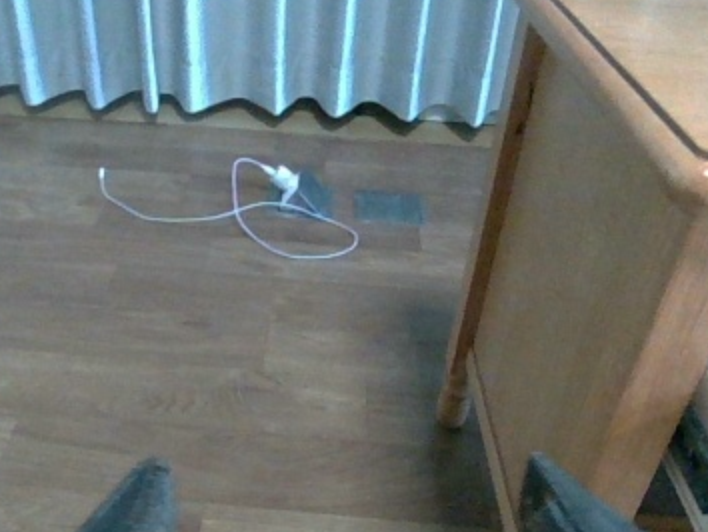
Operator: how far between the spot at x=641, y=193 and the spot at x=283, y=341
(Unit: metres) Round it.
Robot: Looks like 0.71m.
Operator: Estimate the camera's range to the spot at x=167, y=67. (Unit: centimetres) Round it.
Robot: About 170cm.
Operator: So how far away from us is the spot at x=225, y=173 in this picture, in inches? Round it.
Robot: It's about 61in away.
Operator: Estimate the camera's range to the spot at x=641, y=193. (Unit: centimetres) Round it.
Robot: Estimated at 45cm.
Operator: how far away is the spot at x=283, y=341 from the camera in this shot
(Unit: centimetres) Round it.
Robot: The camera is 110cm from the spot at x=283, y=341.
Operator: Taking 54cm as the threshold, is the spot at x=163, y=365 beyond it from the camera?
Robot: Yep.
